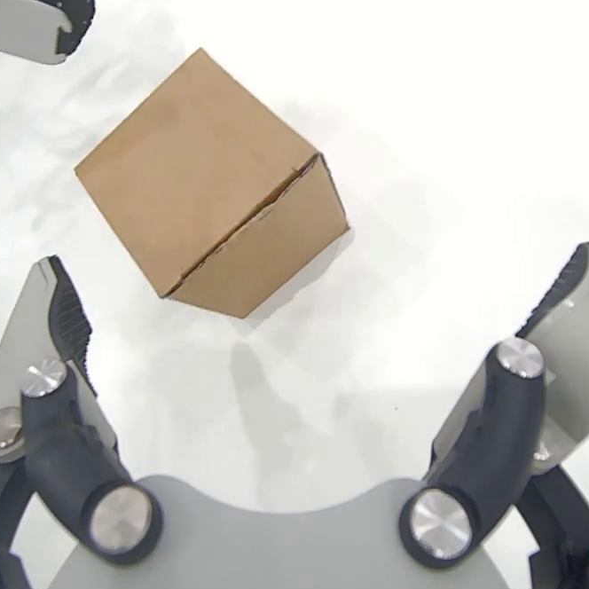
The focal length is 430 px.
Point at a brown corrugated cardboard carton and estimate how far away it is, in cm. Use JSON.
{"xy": [212, 193], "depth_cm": 17.2}
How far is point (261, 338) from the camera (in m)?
0.231
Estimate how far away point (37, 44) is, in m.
0.159
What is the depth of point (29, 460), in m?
0.067
